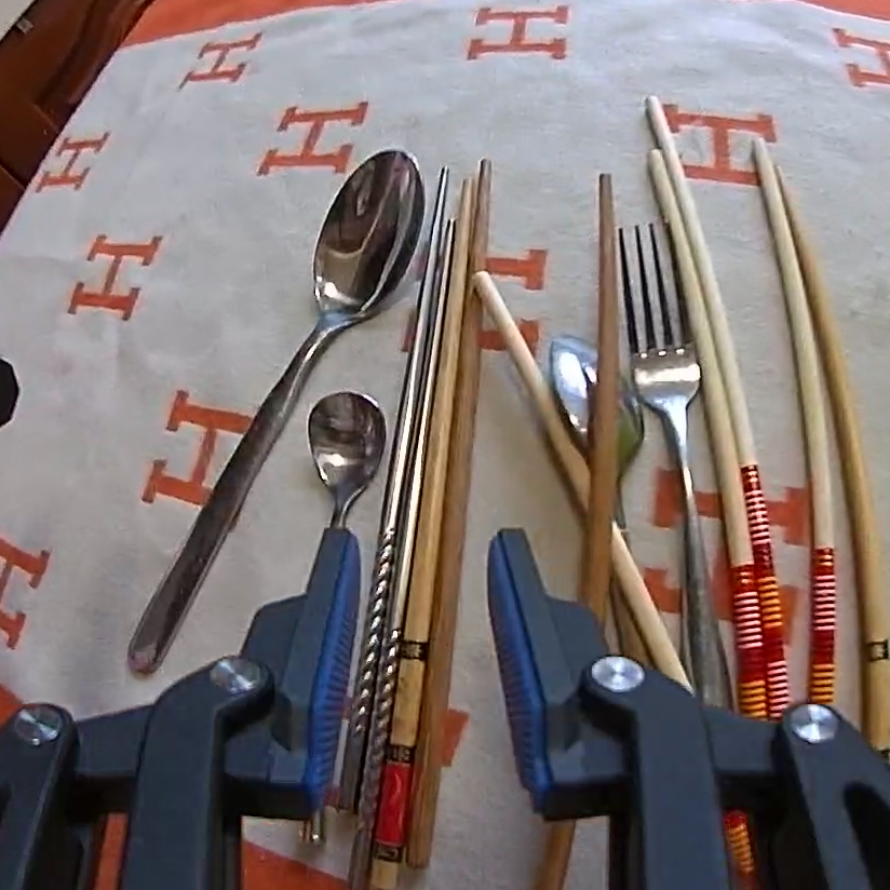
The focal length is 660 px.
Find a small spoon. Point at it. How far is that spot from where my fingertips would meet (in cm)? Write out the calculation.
Where the fingertips would meet: pixel (427, 559), depth ≈ 12.9 cm
Small spoon: pixel (347, 439), depth ≈ 20.9 cm
Ahead = object depth - fingertip depth = 20.9 - 12.9 = 8.0 cm
Right of the fingertips ≈ -2.5 cm
Down from the fingertips ≈ -1.7 cm
Distance = √(ahead² + right² + down²) = √(8.0² + (-2.5)² + (-1.7)²) = 8.6 cm
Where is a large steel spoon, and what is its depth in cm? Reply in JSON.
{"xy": [312, 347], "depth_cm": 22.9}
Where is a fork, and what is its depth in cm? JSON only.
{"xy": [663, 368], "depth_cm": 19.1}
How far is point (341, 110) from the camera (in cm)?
28.5
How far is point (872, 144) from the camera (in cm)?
20.3
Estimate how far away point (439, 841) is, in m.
0.15
